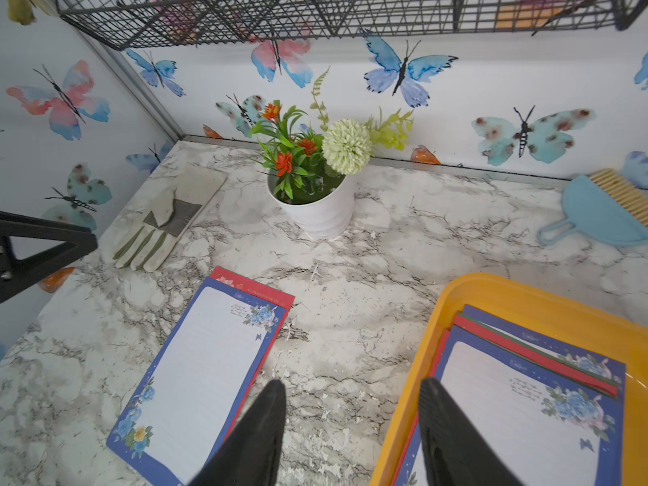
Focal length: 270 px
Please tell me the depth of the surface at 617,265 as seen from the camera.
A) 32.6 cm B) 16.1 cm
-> A)
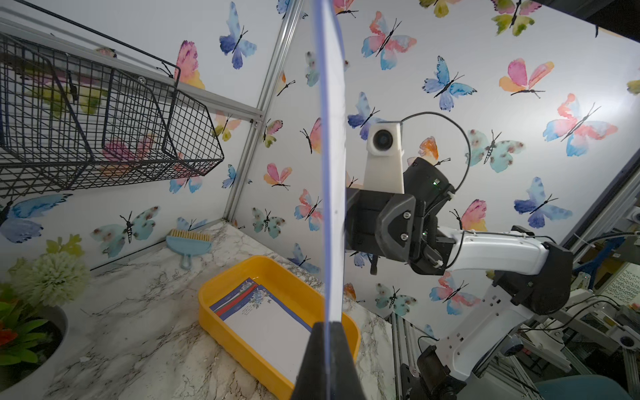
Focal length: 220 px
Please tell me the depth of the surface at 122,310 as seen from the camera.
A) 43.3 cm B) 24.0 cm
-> A)
